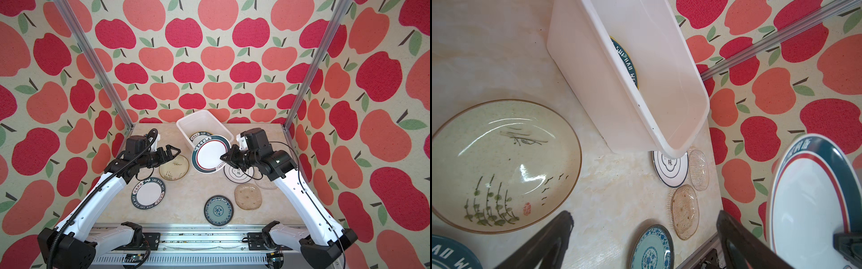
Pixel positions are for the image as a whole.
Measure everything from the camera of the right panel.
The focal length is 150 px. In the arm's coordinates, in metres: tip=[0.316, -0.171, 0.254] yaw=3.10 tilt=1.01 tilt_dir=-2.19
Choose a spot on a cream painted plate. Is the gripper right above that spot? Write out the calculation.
Cream painted plate: pixel (501, 163)
Going straight down, the gripper lands at: (556, 199)
Gap right in the picture: about -0.079 m
Gap up in the picture: about 0.050 m
Picture right, in the arm's axes = (cos(yaw), sin(yaw)) = (cos(3.10), sin(3.10)) = (-0.999, 0.042)
Picture up, in the arm's axes = (-sin(yaw), cos(yaw)) = (-0.042, -0.999)
Move = gap right * picture right + gap up * picture up = -0.079 * (-0.999, 0.042) + 0.050 * (-0.042, -0.999) = (0.077, -0.053) m
New position = tip + move = (0.316, -0.171) + (0.077, -0.053) = (0.393, -0.224) m
Length of the move = sqrt(0.077^2 + (-0.053)^2) = 0.093 m
Lined up (within 0.02 m)? 0.093 >= 0.02, so no
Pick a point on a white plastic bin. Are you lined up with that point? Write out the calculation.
White plastic bin: pixel (595, 88)
Going straight down, the gripper lands at: (556, 199)
Gap right in the picture: about 0.022 m
Gap up in the picture: about 0.176 m
Picture right, in the arm's axes = (cos(yaw), sin(yaw)) = (cos(3.10), sin(3.10)) = (-0.999, 0.042)
Picture up, in the arm's axes = (-sin(yaw), cos(yaw)) = (-0.042, -0.999)
Move = gap right * picture right + gap up * picture up = 0.022 * (-0.999, 0.042) + 0.176 * (-0.042, -0.999) = (-0.029, -0.175) m
New position = tip + move = (0.316, -0.171) + (-0.029, -0.175) = (0.287, -0.346) m
Length of the move = sqrt((-0.029)^2 + (-0.175)^2) = 0.177 m
Lined up (within 0.02 m)? 0.177 >= 0.02, so no
